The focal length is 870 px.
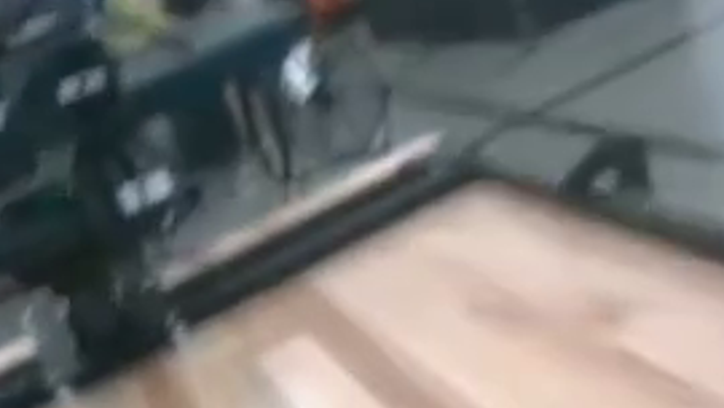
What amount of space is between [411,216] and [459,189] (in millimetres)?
56

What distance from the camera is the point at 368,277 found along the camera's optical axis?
0.721 m

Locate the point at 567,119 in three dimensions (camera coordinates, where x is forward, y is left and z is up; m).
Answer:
(3.384, -0.762, 0.307)

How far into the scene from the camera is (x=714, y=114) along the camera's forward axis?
3.024 m

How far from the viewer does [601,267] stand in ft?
2.015

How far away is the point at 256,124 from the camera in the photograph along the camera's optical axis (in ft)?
6.931

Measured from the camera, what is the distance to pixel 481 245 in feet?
2.326

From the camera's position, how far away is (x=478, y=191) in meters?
0.811

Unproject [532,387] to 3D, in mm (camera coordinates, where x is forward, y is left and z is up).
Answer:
(513, -100, -108)

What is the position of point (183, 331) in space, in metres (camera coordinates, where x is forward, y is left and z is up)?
(0.731, 0.152, -0.109)

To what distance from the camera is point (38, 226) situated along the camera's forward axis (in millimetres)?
675

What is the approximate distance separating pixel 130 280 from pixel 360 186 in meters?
0.254

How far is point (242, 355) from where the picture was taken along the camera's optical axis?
2.199 ft

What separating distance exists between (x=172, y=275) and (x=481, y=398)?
1.292 feet

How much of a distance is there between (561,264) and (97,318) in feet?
1.252

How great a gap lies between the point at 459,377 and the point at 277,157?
1631 millimetres

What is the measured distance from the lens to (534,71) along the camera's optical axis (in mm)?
3822

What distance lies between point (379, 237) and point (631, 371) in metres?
0.331
